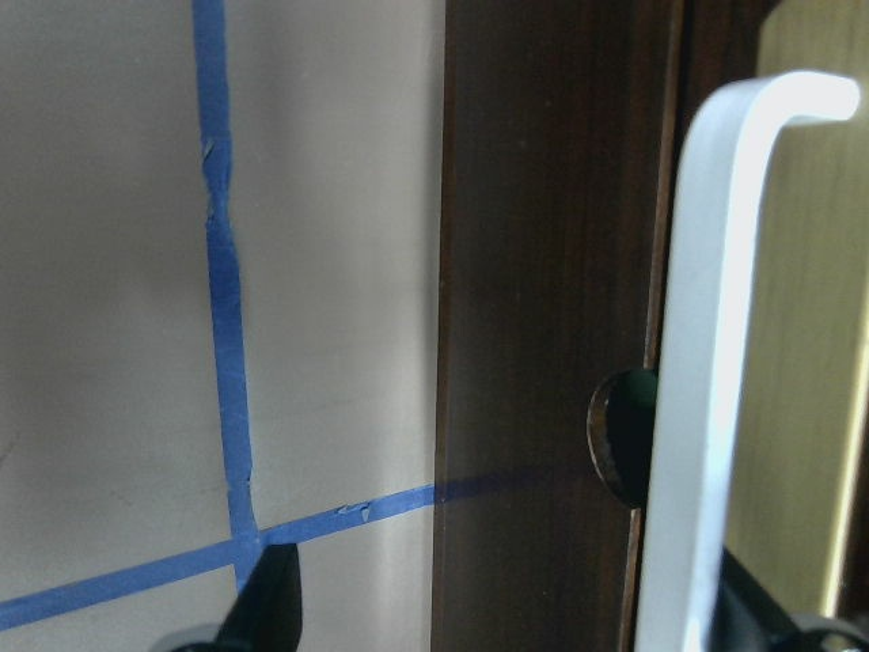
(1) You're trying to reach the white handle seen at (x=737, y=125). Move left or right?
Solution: Right, judging by the image.
